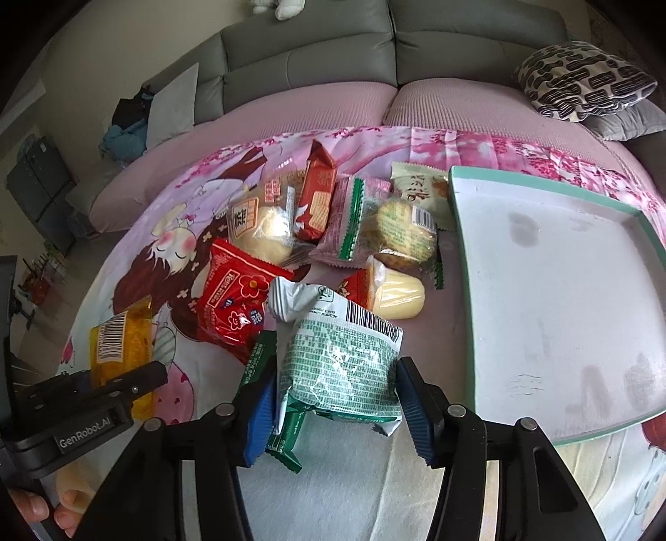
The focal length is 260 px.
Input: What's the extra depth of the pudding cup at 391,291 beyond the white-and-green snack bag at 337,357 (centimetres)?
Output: 4.9 centimeters
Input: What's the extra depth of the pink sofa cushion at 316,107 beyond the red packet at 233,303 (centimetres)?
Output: 34.8 centimeters
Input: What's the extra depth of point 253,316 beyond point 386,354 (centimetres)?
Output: 5.5 centimeters
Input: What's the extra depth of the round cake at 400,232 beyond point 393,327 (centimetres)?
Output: 4.3 centimeters
